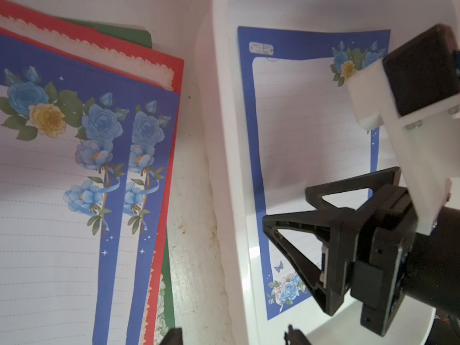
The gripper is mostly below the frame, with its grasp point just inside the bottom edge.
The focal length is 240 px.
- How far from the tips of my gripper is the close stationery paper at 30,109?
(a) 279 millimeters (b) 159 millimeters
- b
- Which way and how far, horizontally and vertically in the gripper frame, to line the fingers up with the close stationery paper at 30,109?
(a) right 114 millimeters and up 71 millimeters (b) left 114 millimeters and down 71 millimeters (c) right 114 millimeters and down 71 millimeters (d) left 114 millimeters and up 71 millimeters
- d
